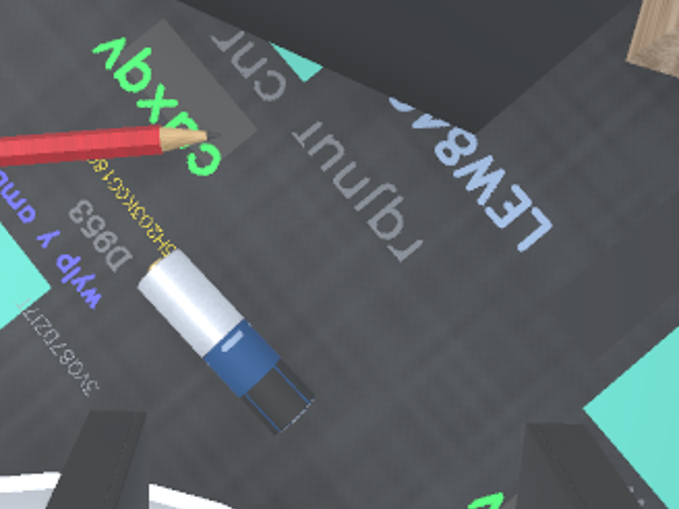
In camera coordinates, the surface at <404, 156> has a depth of 0.208 metres.
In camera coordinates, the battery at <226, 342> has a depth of 0.188 metres.
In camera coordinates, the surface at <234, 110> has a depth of 0.206 metres.
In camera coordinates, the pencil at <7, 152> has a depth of 0.193 metres.
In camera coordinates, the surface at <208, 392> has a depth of 0.201 metres.
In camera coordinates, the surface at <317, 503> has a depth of 0.201 metres.
